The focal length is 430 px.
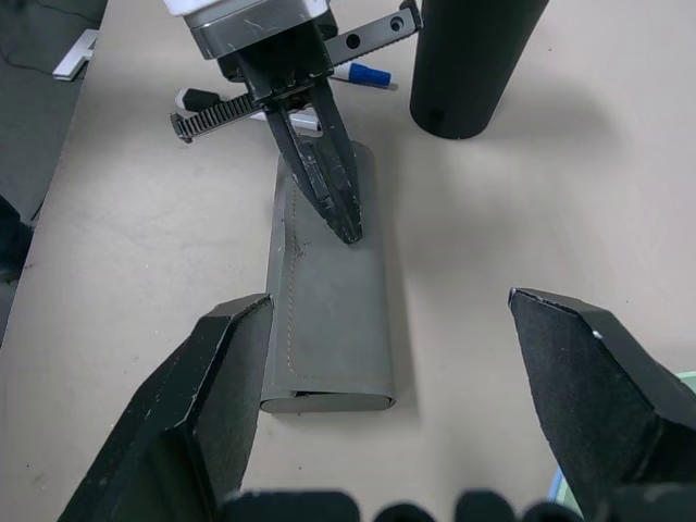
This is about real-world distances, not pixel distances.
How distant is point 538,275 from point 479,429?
0.298 feet

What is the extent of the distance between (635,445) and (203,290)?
197 mm

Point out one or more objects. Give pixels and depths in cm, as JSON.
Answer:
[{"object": "blue-capped marker", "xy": [365, 76], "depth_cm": 31.1}, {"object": "cup", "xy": [472, 54], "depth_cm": 23.4}]

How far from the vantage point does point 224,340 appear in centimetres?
7.4

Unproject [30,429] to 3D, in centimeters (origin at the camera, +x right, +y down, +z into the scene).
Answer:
(-13.5, 7.1, 18.4)

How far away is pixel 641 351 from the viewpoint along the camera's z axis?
0.226 feet

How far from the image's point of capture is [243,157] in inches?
10.81

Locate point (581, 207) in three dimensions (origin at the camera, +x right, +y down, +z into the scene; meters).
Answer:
(0.144, -0.035, 0.256)

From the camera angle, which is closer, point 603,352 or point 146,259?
point 603,352

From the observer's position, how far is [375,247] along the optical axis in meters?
0.209

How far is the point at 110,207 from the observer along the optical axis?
0.250m

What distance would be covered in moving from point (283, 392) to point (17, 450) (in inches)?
4.63

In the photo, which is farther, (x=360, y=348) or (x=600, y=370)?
(x=360, y=348)

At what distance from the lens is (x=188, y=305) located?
217 mm

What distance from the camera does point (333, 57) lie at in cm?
18.8

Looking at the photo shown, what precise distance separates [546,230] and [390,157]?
10.4 centimetres

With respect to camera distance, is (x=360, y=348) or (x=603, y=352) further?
(x=360, y=348)

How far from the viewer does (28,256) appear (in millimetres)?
231
